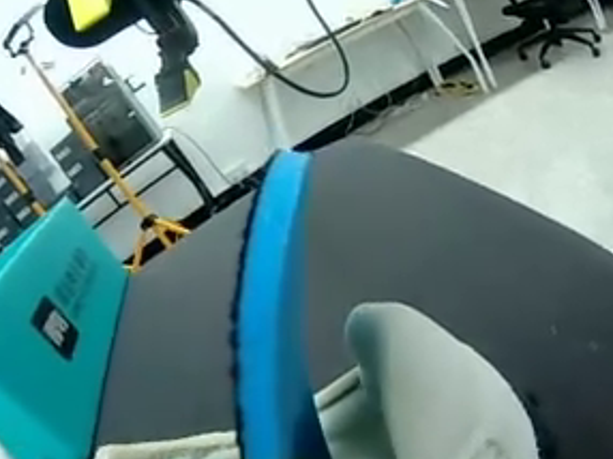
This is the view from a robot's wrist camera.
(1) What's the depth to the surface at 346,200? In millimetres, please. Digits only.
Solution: 481
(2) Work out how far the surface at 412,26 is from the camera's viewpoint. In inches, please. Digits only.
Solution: 120
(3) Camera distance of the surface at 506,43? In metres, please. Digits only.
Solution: 3.12
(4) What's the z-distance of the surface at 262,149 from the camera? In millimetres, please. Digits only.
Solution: 3111
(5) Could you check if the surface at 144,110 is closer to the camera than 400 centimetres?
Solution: yes
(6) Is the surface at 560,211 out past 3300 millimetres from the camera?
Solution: no
